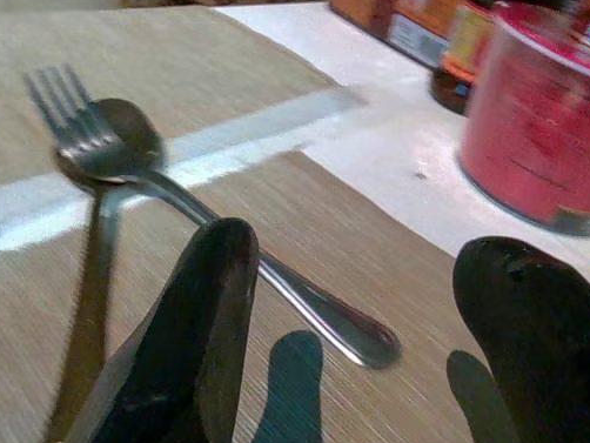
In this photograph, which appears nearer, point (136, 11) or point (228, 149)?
point (228, 149)

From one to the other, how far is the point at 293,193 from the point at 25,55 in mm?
165

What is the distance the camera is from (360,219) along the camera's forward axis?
0.678 ft

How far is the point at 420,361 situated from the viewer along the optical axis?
150 mm

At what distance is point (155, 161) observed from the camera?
205 millimetres

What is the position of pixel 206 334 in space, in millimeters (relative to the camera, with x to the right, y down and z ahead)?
(-12, 16, 67)

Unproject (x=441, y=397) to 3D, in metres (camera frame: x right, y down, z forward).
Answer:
(0.045, 0.054, 0.141)

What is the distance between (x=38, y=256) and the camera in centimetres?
15.4

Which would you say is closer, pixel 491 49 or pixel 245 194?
pixel 245 194

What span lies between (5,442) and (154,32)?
0.275 metres

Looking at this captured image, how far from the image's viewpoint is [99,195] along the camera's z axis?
183 mm

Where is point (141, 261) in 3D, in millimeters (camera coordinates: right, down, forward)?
(-51, 13, 161)

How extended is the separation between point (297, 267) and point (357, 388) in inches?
2.02

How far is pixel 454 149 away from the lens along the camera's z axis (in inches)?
11.21

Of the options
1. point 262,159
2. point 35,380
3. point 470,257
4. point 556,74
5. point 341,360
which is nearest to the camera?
point 470,257

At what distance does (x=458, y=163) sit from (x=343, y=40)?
18.5 cm

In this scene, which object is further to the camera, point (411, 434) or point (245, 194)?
point (245, 194)

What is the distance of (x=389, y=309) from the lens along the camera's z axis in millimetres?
166

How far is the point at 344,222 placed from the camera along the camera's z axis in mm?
202

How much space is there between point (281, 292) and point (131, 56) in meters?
0.193

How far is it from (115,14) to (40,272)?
9.45 inches

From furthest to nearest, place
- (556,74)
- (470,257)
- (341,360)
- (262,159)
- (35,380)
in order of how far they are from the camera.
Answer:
(262,159), (556,74), (341,360), (35,380), (470,257)

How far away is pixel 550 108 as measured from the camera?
0.200 m
